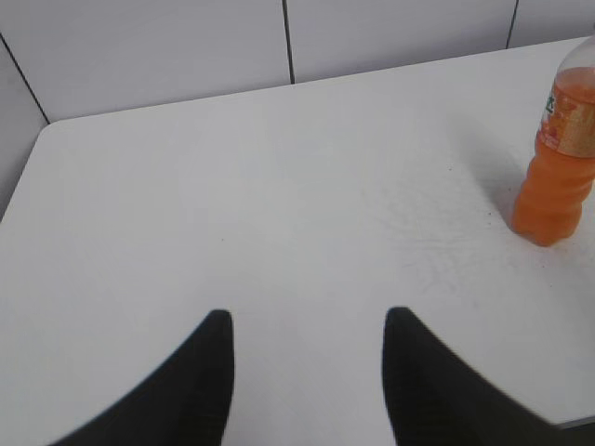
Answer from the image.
The point at column 26, row 312 is how far from the camera? Roughly is fine. Answer in a sentence.
Its depth is about 45 centimeters.
Which is closest to the camera between the point at column 317, row 401 and the point at column 530, row 252? Tell me briefly.
Looks like the point at column 317, row 401.
What's the z-distance of the point at column 563, row 196 from the camera? Roughly is fine. Tell me briefly.
Maybe 42 centimeters.
Depth-wise, which is further back, the point at column 517, row 76 or the point at column 557, row 249? Answer in a sentence.
The point at column 517, row 76 is the more distant one.
What depth does the camera see the point at column 302, row 420 at? Roughly is fine. Tell me briefly.
35 centimeters or so.
